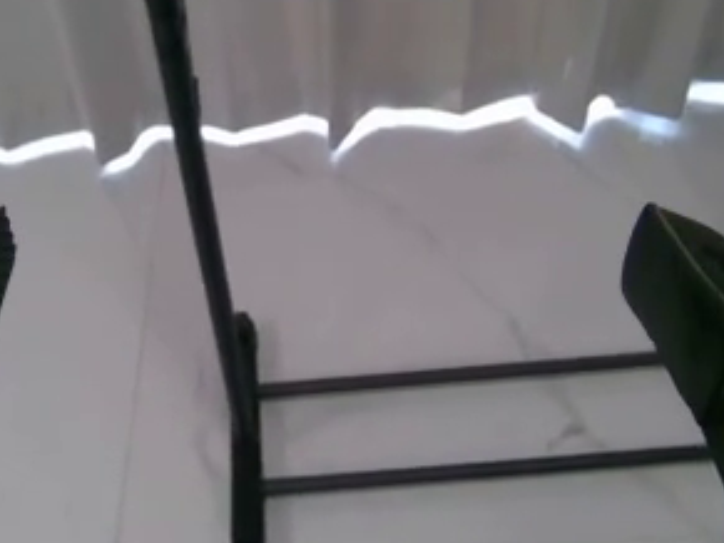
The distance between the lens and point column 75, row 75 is 1.31 m.
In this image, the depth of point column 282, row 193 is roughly 1.38 m.
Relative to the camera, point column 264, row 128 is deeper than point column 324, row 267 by 0.24 m.
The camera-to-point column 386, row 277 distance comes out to 1.24 m.
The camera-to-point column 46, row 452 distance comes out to 1.00 m.
